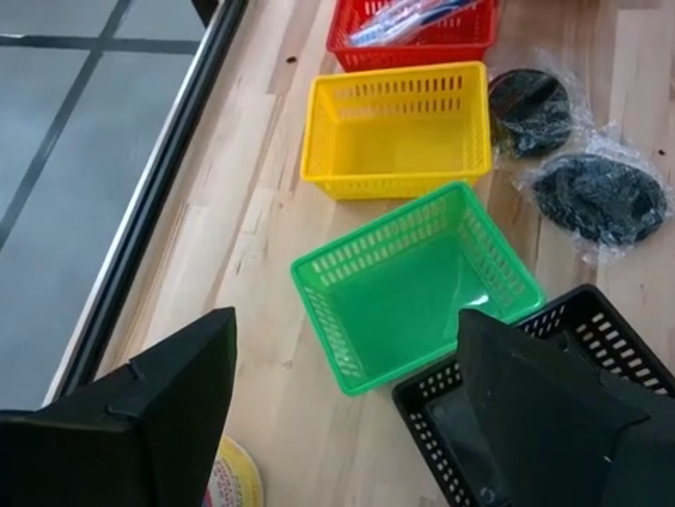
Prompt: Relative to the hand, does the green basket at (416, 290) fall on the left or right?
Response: right

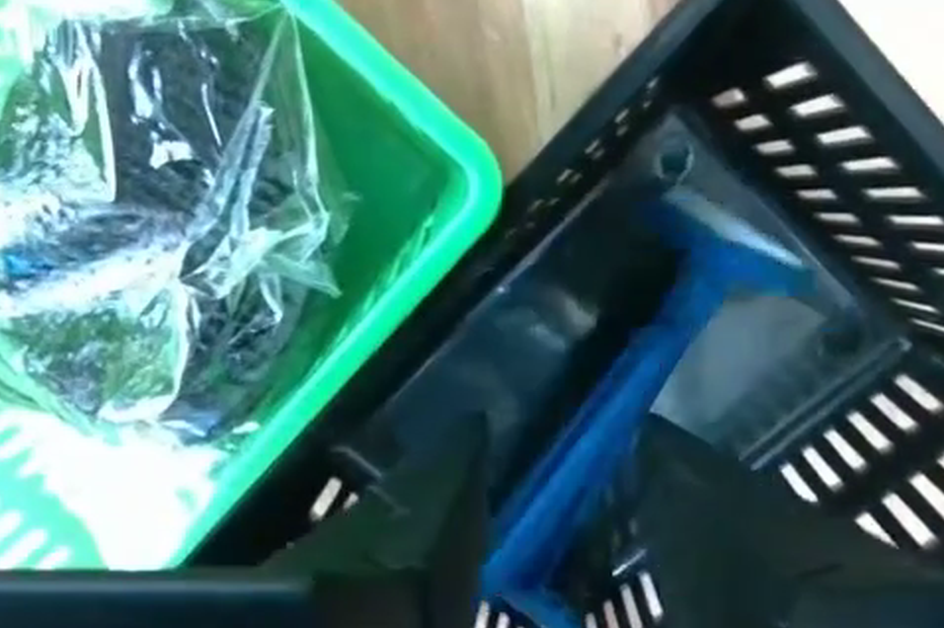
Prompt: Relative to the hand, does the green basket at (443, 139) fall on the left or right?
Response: left

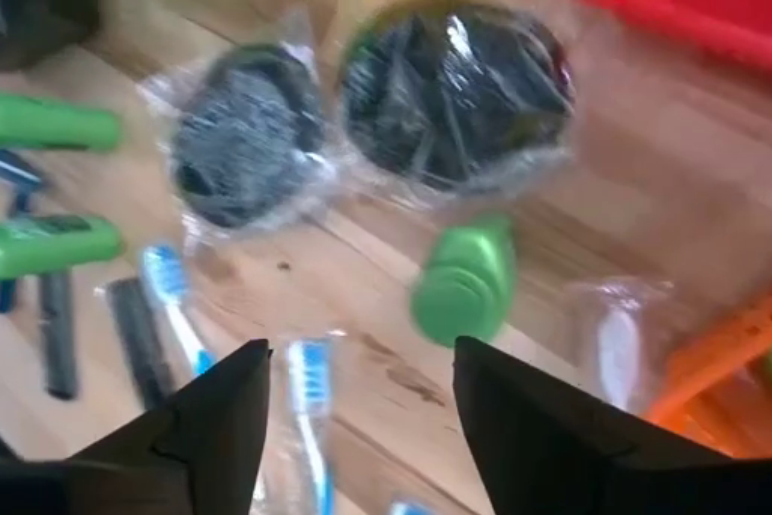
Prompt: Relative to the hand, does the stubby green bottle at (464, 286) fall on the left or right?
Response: right

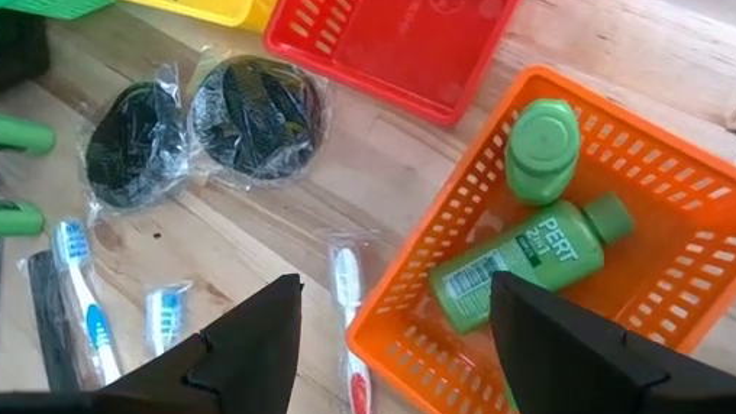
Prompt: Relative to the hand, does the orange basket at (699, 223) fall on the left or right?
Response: right

